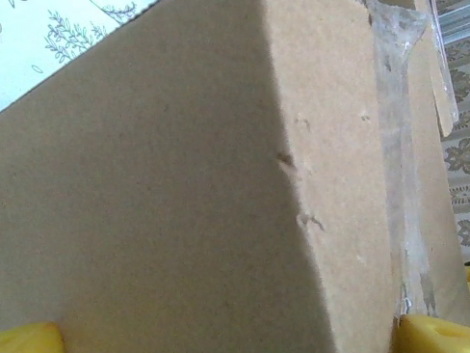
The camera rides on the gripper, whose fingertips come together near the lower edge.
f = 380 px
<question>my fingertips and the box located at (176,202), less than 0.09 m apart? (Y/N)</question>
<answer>Y</answer>
